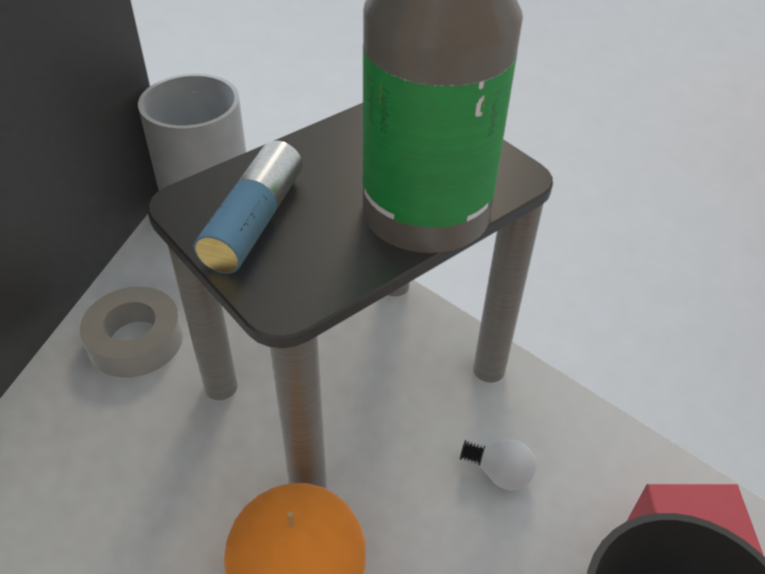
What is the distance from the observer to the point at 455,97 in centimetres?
27.7

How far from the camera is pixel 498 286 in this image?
0.411 metres

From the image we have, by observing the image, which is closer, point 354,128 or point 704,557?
point 704,557

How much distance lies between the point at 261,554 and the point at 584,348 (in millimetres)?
1160

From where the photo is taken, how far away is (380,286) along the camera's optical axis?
0.319m

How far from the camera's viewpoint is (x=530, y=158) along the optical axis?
1.255 ft

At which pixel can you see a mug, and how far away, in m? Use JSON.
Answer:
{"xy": [192, 141], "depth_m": 0.506}

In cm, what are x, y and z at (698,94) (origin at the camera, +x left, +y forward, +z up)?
(-84.6, 202.5, 51.5)

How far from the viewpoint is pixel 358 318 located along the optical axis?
0.505 meters

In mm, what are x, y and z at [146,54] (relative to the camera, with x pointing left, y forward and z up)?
(657, 2109, 648)

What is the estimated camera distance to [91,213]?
50.2 centimetres

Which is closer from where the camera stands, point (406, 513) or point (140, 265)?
point (406, 513)

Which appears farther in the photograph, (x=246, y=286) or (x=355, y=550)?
(x=355, y=550)

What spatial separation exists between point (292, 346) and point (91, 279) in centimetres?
27.2

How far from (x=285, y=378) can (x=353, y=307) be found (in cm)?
4.4

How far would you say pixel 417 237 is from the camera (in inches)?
12.89

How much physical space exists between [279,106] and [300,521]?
5.633ft

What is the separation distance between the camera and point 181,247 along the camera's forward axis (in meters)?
0.332
